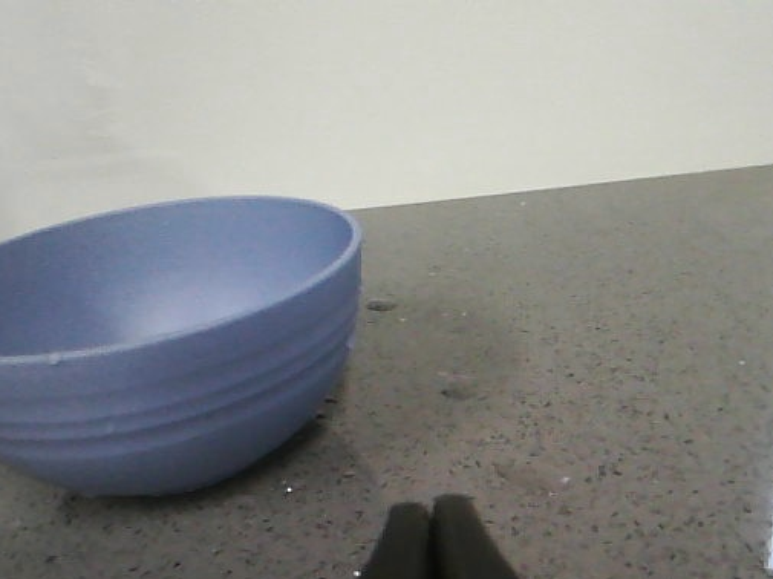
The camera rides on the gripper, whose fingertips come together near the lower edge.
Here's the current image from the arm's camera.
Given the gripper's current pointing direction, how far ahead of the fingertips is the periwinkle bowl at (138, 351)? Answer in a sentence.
Measured along the approach axis, the fingertips are short of the periwinkle bowl at (138, 351) by 7.9 centimeters.

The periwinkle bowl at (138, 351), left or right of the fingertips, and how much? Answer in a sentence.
Laterally, the periwinkle bowl at (138, 351) lies away from the gripper tips by 7.4 centimeters left.

